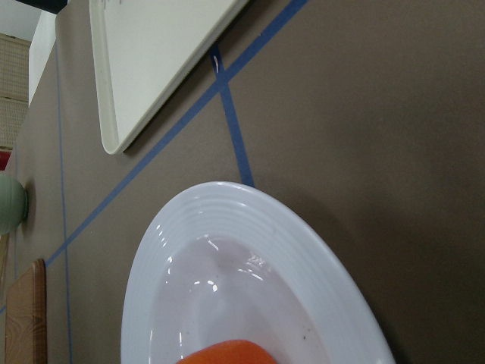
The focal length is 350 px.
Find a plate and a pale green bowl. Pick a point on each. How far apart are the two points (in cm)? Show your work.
Plate: pixel (228, 267), depth ≈ 20.6 cm
Pale green bowl: pixel (12, 192), depth ≈ 71.5 cm
Offset in the image plane ≈ 46.4 cm
Depth offset = 71.5 − 20.6 = 50.9 cm
Distance = √(offset in the image plane² + depth offset²) = √(46.4² + 50.9²) = 68.9 cm
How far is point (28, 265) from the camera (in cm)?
71.0
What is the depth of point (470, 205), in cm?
13.0
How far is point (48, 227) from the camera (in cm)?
60.2
